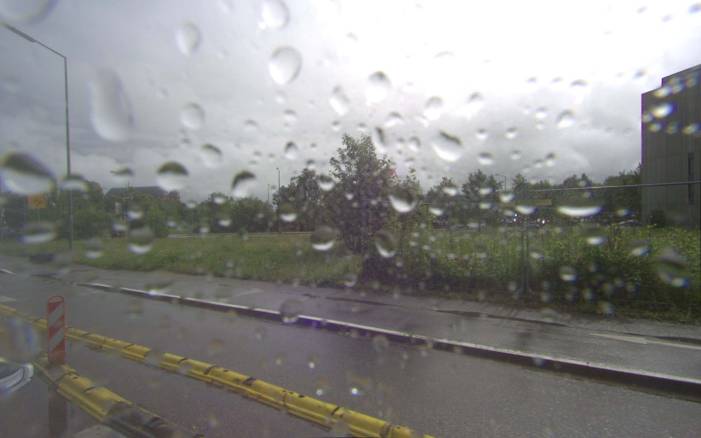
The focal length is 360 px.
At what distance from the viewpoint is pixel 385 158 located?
52.6 feet

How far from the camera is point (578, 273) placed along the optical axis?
241 inches

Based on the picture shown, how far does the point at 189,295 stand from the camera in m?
7.75

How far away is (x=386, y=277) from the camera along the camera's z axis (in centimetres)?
836

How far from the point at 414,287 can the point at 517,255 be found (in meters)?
2.15

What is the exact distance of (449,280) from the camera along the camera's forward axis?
7.52 metres

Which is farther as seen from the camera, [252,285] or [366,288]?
[252,285]

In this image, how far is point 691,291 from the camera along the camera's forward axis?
18.1 feet

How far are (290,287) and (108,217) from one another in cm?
3787

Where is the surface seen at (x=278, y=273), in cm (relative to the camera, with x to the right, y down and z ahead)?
(-197, 126, 977)

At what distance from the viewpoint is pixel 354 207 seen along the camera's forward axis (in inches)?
627

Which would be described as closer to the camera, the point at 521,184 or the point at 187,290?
the point at 187,290

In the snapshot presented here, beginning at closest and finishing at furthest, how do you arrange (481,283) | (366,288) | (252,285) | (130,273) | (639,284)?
1. (639,284)
2. (481,283)
3. (366,288)
4. (252,285)
5. (130,273)

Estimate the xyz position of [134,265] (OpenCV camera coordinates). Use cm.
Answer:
(-763, 134, 1265)

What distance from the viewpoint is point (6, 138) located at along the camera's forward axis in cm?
1482

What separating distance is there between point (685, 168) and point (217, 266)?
249 feet

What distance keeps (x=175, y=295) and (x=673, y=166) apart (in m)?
78.7

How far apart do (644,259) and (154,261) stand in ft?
42.9

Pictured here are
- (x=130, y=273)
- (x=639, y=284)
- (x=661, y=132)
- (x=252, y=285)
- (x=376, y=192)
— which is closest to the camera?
(x=639, y=284)

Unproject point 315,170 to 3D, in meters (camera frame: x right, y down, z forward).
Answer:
(-5.49, -8.34, 56.25)

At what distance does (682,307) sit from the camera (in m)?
5.52

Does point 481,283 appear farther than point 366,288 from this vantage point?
No

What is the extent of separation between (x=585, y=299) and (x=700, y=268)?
171 cm
